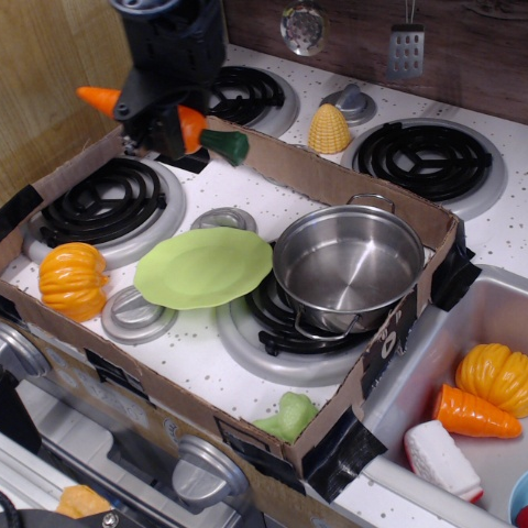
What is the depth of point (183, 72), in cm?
37.2
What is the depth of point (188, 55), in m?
0.359
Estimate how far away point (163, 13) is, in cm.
34.0
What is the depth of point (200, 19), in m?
0.341
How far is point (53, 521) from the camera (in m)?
0.277
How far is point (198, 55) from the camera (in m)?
0.356
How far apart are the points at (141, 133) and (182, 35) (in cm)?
6.4
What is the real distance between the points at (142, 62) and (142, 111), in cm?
3.1
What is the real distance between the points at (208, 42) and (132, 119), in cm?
5.9
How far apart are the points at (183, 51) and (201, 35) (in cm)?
1.7
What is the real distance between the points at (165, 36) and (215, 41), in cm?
2.7
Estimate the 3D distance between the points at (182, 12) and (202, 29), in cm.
1.3
